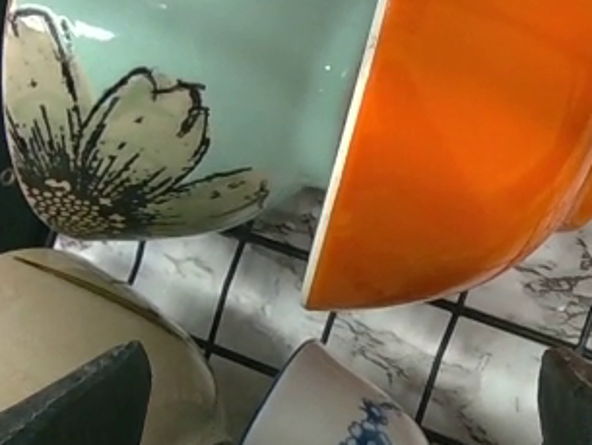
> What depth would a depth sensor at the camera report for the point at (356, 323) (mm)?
249
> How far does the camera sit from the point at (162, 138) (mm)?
164
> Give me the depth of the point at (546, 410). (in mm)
135
